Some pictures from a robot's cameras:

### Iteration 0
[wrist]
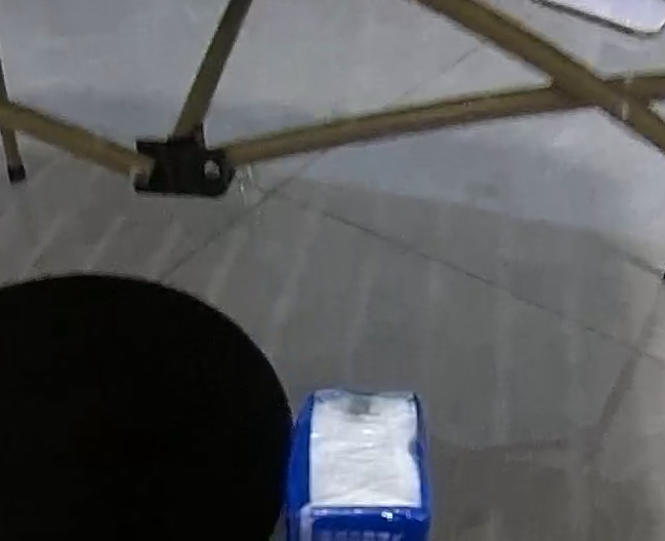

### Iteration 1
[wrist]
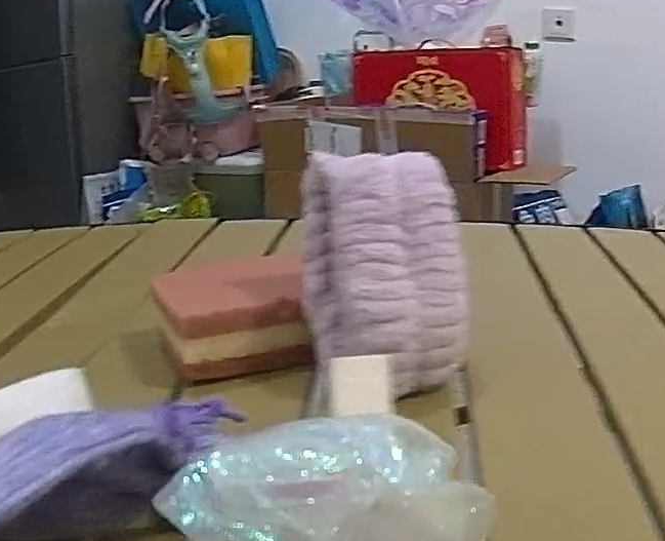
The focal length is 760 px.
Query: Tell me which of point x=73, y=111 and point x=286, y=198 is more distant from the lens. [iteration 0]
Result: Point x=73, y=111 lies farther out.
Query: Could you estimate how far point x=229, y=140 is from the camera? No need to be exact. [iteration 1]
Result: 2163 mm from the camera.
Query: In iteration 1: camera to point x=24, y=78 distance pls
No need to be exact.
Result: Estimated at 2138 mm.
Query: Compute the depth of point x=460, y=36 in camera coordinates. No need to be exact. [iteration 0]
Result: Roughly 1374 mm from the viewpoint.
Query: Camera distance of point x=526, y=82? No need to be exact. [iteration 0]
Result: 1239 mm, roughly.
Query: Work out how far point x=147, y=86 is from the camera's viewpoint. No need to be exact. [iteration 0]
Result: 1162 mm, roughly.
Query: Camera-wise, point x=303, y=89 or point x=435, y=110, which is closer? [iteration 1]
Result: Should be point x=435, y=110.
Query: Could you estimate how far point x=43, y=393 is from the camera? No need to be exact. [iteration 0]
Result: 401 mm from the camera.
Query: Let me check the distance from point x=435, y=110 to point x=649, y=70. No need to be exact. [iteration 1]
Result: About 698 mm, straight-line.
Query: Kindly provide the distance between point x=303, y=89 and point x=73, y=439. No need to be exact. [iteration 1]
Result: Best guess: 2148 mm.
